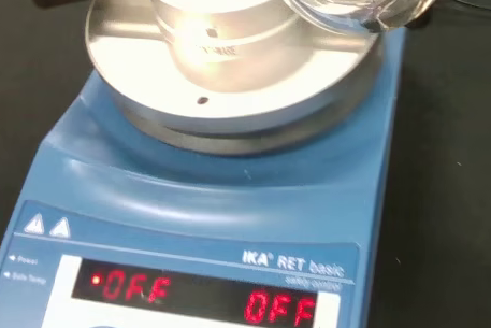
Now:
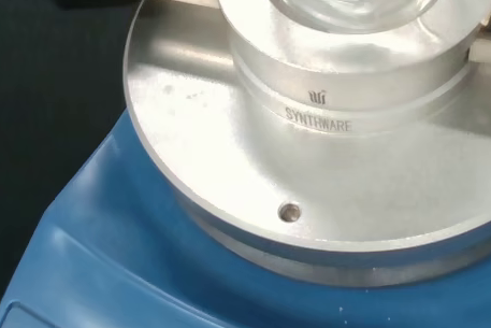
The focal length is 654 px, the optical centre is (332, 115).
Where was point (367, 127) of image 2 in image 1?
[246, 50]
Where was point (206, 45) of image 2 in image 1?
[140, 20]
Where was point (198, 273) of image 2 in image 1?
[150, 162]
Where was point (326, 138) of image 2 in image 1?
[222, 61]
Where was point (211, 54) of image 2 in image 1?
[143, 25]
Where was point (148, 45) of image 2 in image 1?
[101, 25]
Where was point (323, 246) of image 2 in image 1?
[225, 115]
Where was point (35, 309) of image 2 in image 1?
[42, 199]
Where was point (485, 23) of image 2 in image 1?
out of view
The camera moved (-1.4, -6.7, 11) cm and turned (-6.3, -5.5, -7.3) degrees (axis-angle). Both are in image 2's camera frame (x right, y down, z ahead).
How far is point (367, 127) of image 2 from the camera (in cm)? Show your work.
Match in image 1: (246, 50)
Lens distortion: small
Corrected for the turn = (246, 50) rotated by (6.3, 5.5, 7.3) degrees = (322, -29)
Shift in y = -29 − 127 = -156 px
Pixels from centre = -29 − 115 = -144 px
Depth = (focal length × move down − pixels from centre × move ahead) / shift = (654 × (-6.7) − (-144) × 11) / (-156) = (-4381.8 − (-1584)) / (-156) = -2797.8 / (-156) = 17.9 cm
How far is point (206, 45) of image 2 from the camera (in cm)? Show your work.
Match in image 1: (140, 20)
Lens distortion: small
Corrected for the turn = (140, 20) rotated by (6.3, 5.5, 7.3) degrees = (221, -72)
Shift in y = -72 − 45 = -117 px
Pixels from centre = -72 − 115 = -187 px
Depth = (focal length × move down − pixels from centre × move ahead) / shift = (654 × (-6.7) − (-187) × 11) / (-117) = (-4381.8 − (-2057)) / (-117) = -2324.8 / (-117) = 19.9 cm
